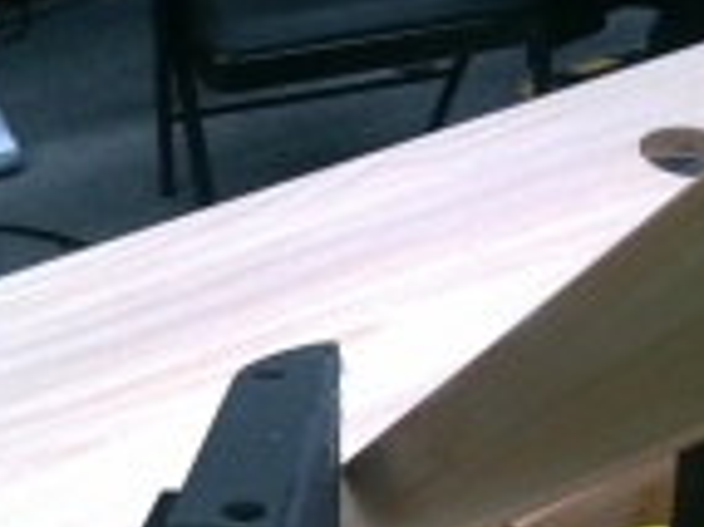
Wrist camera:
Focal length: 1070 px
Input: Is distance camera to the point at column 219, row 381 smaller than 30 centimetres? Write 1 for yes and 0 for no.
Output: 0
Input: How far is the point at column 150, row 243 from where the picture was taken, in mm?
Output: 484 millimetres.
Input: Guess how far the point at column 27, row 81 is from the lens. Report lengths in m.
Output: 1.994 metres.
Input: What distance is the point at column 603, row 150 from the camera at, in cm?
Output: 54.3 centimetres.
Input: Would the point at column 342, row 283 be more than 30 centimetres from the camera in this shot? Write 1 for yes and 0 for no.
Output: 1
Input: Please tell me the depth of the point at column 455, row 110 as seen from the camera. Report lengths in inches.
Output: 72.5 inches.
